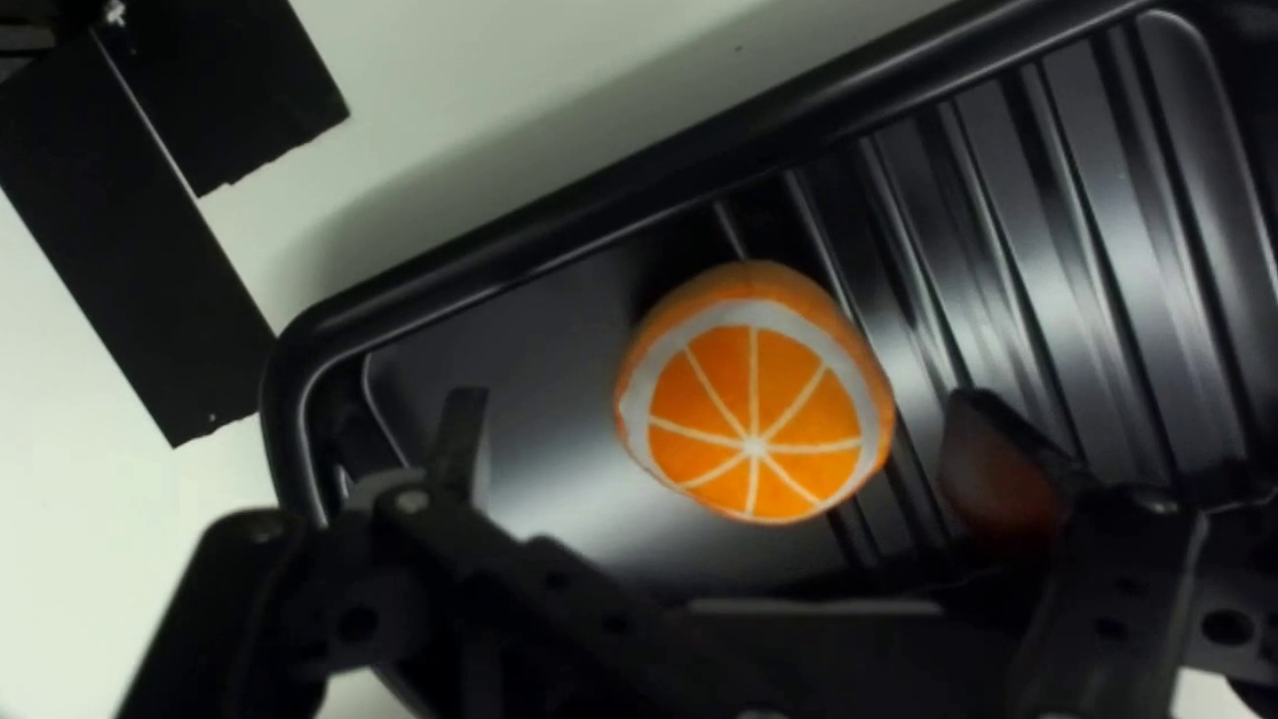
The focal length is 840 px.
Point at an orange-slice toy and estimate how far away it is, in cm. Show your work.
Pixel: (759, 393)
Edge pixels: (660, 303), (846, 499)
Span in pixels = √((846 − 660)² + (499 − 303)²) = 270 px
Actual span ≈ 5.6 cm
Distance from the camera = focal length × actual span ÷ span in pixels = 840 × 5.6 ÷ 270 = 17.4 cm
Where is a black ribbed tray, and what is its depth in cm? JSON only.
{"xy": [547, 260], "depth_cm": 17.9}
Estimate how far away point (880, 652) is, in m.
0.090
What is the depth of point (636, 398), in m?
0.178
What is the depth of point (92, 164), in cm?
22.0
